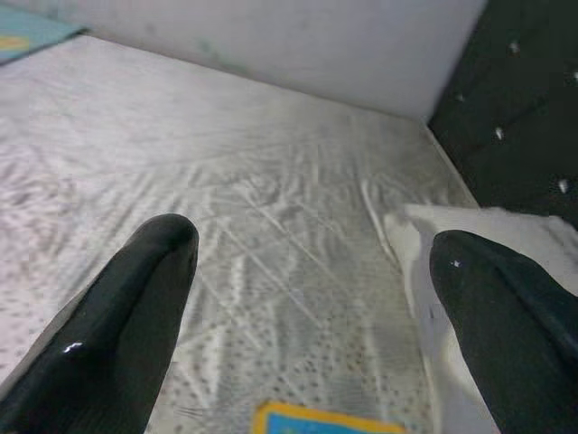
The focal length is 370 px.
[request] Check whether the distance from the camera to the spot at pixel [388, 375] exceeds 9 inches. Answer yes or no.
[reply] yes
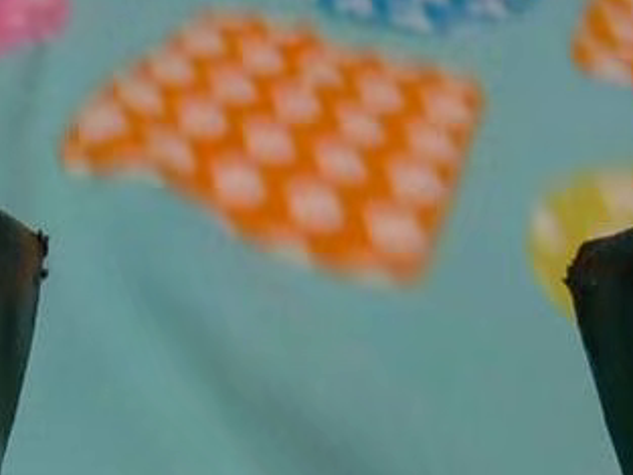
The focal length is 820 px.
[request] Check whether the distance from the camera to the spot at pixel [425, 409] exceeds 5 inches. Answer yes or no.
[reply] yes
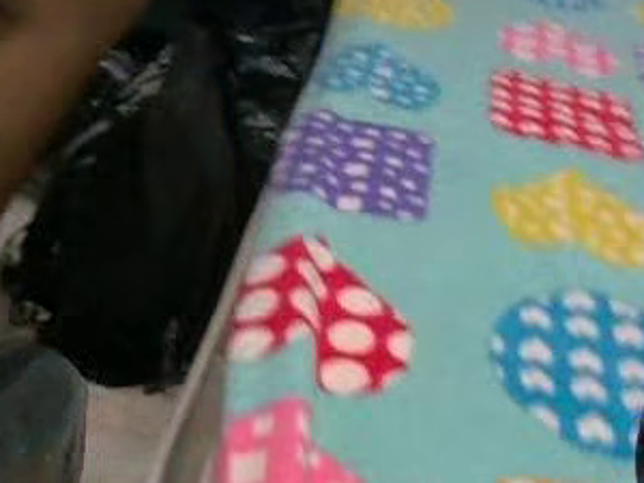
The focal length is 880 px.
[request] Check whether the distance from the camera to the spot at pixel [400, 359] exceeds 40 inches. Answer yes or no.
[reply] no
